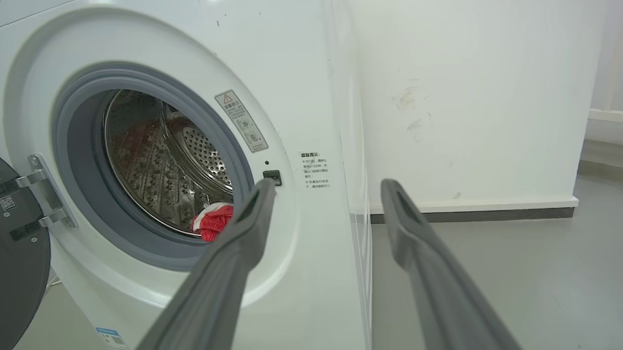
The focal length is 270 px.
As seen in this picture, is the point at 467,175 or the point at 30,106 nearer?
the point at 30,106

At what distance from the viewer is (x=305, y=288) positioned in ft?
1.37

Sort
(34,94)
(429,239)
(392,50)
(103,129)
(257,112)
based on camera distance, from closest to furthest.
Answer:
1. (429,239)
2. (257,112)
3. (34,94)
4. (103,129)
5. (392,50)

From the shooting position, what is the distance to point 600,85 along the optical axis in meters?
1.07

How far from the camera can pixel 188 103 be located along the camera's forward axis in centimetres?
34.5

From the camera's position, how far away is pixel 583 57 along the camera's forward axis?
0.69 meters

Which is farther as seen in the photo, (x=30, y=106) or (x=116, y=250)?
(x=116, y=250)

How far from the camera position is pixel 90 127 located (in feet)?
1.52

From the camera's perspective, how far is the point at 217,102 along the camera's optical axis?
33.9 centimetres

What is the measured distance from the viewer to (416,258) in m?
0.08

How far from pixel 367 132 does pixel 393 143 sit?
9.7 cm

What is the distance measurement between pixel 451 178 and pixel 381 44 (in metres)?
0.50

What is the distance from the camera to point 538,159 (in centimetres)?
82.4

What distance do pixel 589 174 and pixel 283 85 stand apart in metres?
1.49

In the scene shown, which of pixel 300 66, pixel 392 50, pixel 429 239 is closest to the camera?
pixel 429 239

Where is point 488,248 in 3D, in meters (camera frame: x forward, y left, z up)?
(0.831, -0.559, -0.233)

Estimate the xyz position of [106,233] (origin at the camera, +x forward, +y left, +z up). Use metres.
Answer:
(0.490, 0.364, -0.104)

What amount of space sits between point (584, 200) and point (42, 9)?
152.4 cm

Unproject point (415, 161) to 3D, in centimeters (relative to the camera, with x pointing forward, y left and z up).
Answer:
(91.8, -35.6, 4.7)

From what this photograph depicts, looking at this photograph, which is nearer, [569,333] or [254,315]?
[254,315]

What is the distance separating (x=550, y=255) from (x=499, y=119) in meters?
0.43

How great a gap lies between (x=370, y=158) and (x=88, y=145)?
758 millimetres

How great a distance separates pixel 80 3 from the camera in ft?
1.00
